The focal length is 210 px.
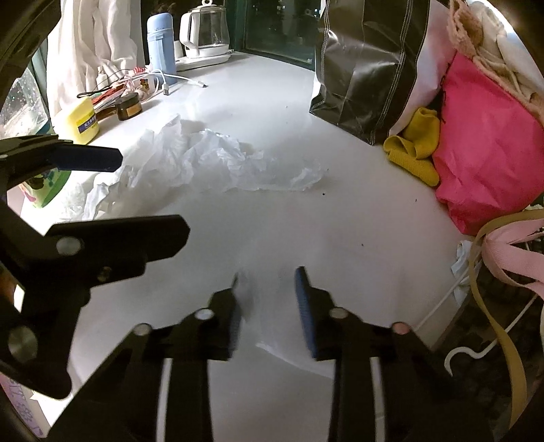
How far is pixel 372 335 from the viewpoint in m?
0.061

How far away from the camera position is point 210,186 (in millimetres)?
190

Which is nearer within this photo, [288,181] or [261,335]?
[261,335]

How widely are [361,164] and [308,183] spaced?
0.096 meters

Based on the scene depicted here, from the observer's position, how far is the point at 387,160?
25.1cm

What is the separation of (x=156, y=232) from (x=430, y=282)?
0.216 meters

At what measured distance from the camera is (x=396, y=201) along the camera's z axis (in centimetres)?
20.5

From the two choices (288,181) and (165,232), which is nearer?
(165,232)

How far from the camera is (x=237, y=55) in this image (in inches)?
24.41

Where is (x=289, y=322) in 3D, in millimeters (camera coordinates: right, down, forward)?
(13, 65, 127)

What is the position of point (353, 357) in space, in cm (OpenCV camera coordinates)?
(2.6, 4.2, 5.2)

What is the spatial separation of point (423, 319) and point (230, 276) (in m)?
0.167

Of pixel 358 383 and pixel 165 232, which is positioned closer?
pixel 358 383

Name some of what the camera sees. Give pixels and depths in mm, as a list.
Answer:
- crumpled translucent white plastic bag (204, 160): 196 mm

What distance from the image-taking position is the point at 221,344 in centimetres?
6.7

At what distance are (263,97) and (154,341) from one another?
0.388 m

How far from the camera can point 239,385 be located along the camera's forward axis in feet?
0.328

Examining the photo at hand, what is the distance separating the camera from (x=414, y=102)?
0.206 metres
